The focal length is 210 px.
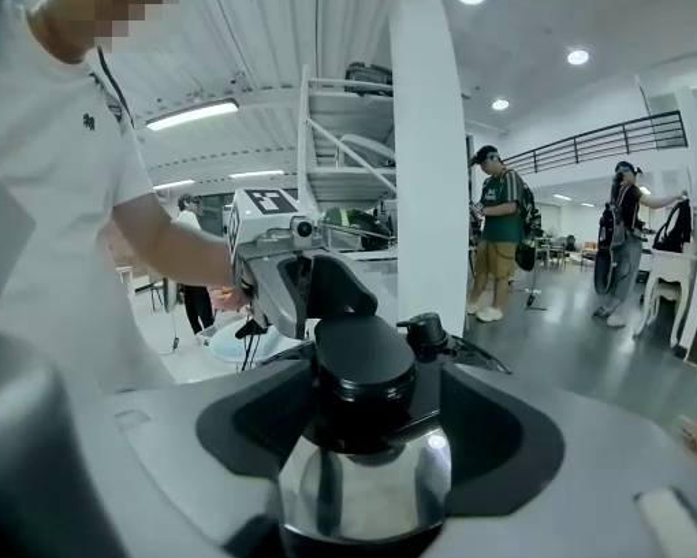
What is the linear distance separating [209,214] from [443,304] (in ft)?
23.94

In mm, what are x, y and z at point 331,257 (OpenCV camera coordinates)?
(-20, -24, 233)

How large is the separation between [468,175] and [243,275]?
0.89 metres

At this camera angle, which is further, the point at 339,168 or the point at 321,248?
the point at 339,168

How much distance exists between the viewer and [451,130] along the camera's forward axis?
2.181ft

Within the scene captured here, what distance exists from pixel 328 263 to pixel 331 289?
30mm

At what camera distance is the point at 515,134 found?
13.937 ft

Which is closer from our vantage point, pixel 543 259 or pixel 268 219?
pixel 268 219

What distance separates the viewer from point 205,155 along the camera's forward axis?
11.618 feet

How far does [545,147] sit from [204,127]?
790.4 centimetres

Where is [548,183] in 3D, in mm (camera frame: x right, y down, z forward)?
(5559, -2634, 3846)

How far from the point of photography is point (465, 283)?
806 mm

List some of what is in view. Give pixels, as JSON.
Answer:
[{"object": "knob", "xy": [425, 330]}]

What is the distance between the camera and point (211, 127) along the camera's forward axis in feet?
8.36

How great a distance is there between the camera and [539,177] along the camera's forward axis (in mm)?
4112

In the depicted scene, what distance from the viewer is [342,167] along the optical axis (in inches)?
36.70

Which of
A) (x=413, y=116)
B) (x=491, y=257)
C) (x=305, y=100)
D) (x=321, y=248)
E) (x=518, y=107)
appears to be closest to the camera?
(x=321, y=248)

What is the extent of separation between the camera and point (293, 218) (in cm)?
23.3
